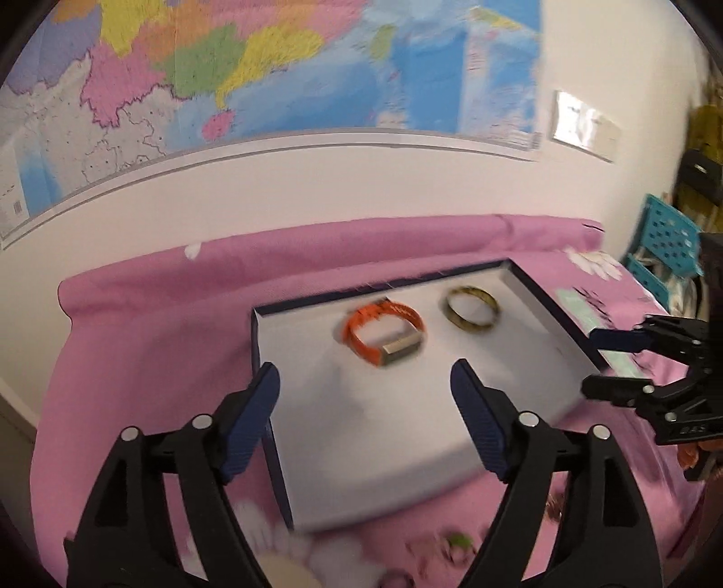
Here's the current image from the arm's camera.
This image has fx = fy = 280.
estimated depth of the spot at <372, 458>:
0.17 meters.
the spot at <509, 191> vs the spot at <372, 113> closest:
The spot at <372, 113>.
nearest to cam (the spot at <206, 225>|the spot at <406, 201>):
The spot at <206, 225>.
the spot at <287, 210> z-depth:
0.31 meters.
the spot at <216, 260> depth:
0.29 meters.
